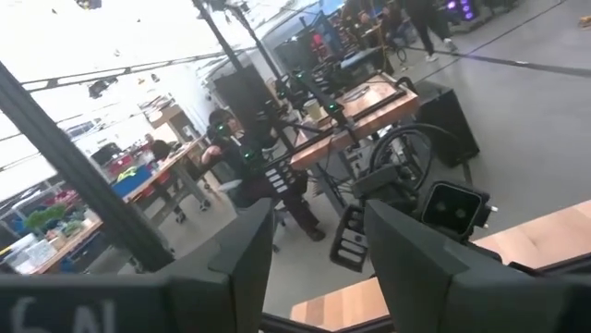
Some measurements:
Question: The spot at <150, 132> nearer to the lens than the spot at <114, 294>? Write 1 for yes and 0 for no.
Answer: 0

Question: Would the spot at <56, 152> be farther from the viewpoint than the spot at <300, 271>? Write 1 for yes and 0 for no.
Answer: 0

Question: Looking at this photo, what's the depth of the spot at <516, 71> (meters)? Use a full sentence.
Answer: As far as I can tell, the spot at <516, 71> is 2.92 m from the camera.

